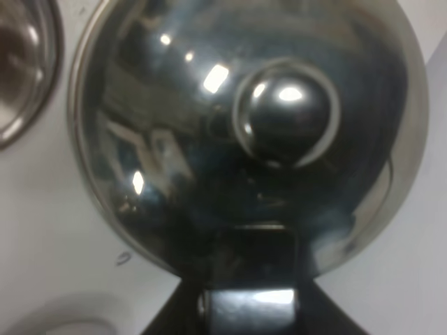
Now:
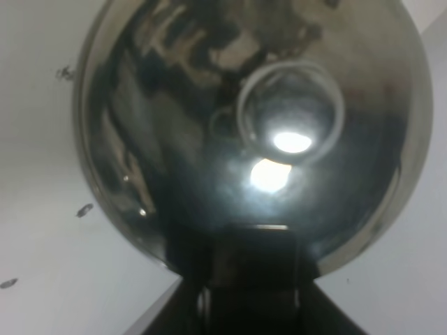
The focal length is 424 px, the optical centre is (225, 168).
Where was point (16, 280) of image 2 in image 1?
out of view
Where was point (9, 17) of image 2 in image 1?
out of view
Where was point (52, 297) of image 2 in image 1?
out of view
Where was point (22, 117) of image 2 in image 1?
out of view
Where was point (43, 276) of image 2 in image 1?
out of view
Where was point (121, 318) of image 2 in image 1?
out of view
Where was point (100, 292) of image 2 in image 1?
out of view
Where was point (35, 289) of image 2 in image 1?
out of view
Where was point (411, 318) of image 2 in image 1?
out of view
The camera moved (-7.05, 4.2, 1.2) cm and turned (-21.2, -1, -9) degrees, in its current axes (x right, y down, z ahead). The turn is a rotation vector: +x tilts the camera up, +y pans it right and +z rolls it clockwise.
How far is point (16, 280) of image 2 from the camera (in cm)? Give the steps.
Same point in image 1: out of view, so can't triangulate
Depth ~ 31.5 cm
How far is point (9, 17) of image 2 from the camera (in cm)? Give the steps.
Same point in image 1: out of view, so can't triangulate
Depth ~ 17.4 cm
